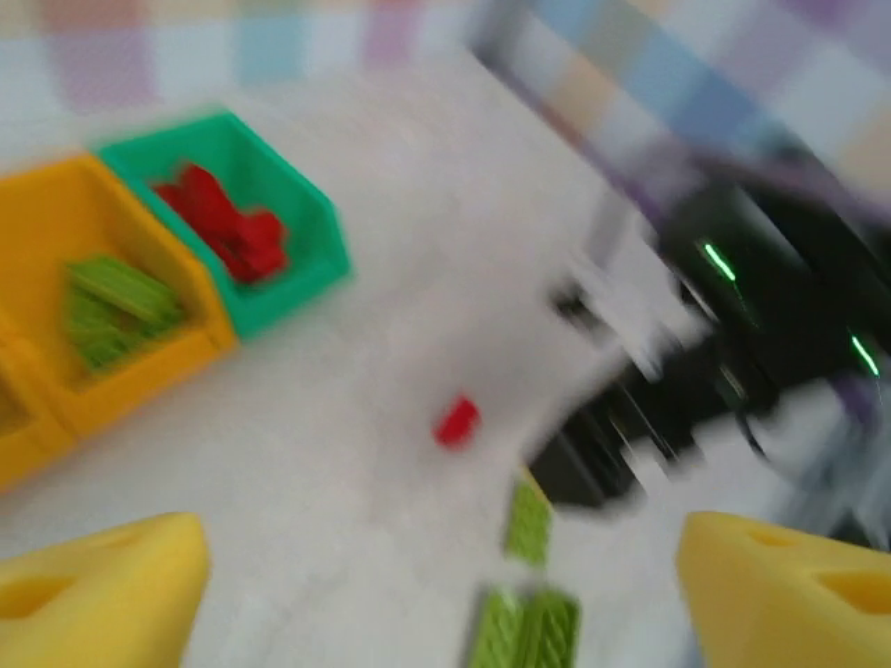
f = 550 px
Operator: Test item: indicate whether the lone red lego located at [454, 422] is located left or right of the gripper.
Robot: Looks like right.
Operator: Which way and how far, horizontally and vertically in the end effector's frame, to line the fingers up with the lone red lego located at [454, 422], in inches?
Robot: Shift 0.5 inches to the right and 7.0 inches down.
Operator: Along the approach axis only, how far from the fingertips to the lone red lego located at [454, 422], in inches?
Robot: Close to 11.4 inches.
